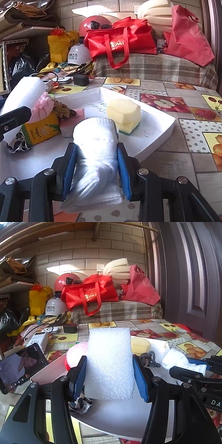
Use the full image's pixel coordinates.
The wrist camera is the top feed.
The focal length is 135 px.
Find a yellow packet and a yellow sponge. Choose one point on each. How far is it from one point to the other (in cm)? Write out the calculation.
Yellow packet: pixel (41, 130), depth ≈ 23.7 cm
Yellow sponge: pixel (123, 114), depth ≈ 23.2 cm
Gap across the image ≈ 15.3 cm
Depth gap = 23.7 - 23.2 = 0.5 cm
Total distance = √(gap across the image² + depth gap²) = √(15.3² + 0.5²) = 15.3 cm
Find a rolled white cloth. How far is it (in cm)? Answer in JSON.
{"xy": [95, 153], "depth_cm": 10.6}
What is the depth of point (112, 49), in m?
0.67
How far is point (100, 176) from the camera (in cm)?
9.0
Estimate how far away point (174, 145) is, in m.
0.22
